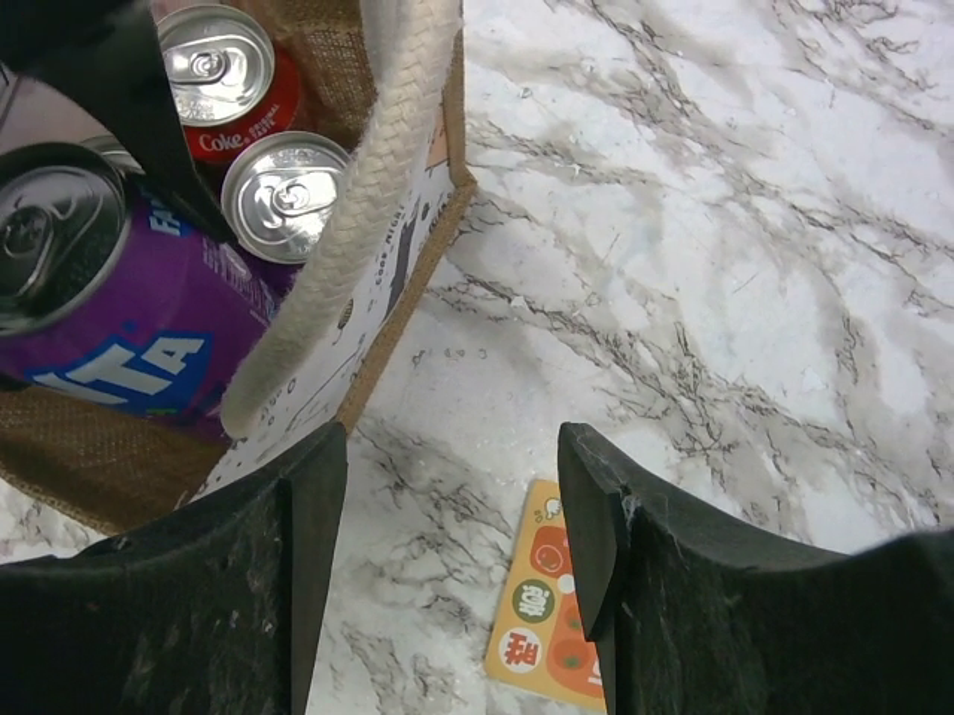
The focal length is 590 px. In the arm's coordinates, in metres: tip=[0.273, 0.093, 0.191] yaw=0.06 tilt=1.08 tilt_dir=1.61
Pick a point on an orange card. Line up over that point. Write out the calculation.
Orange card: at (538, 651)
Going straight down, the gripper lands at: (449, 455)
Offset right in the image ≈ 0.046 m
Offset up in the image ≈ -0.101 m
Image right, in the arm's axes = (cos(yaw), sin(yaw)) = (cos(0.06), sin(0.06)) = (0.998, 0.060)
Image up, in the arm's axes = (-sin(yaw), cos(yaw)) = (-0.060, 0.998)
Move = offset right × image right + offset up × image up = 0.046 × (0.998, 0.060) + (-0.101) × (-0.060, 0.998) = (0.052, -0.098) m
Target = tip + move = (0.273, 0.093) + (0.052, -0.098) = (0.325, -0.005) m
Distance to move = √(0.052² + (-0.098)²) = 0.111 m
Lined up to begin with (within 0.02 m)? 0.111 ≥ 0.02, so no
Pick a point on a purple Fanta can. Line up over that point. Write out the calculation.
Purple Fanta can: at (130, 313)
Going straight down, the gripper lands at: (449, 455)
Offset right in the image ≈ -0.080 m
Offset up in the image ≈ 0.029 m
Image right, in the arm's axes = (cos(yaw), sin(yaw)) = (cos(0.06), sin(0.06)) = (0.998, 0.060)
Image up, in the arm's axes = (-sin(yaw), cos(yaw)) = (-0.060, 0.998)
Move = offset right × image right + offset up × image up = -0.080 × (0.998, 0.060) + 0.029 × (-0.060, 0.998) = (-0.082, 0.024) m
Target = tip + move = (0.273, 0.093) + (-0.082, 0.024) = (0.191, 0.117) m
Distance to move = √((-0.082)² + 0.024²) = 0.085 m
Lined up to begin with (within 0.02 m)? 0.085 ≥ 0.02, so no
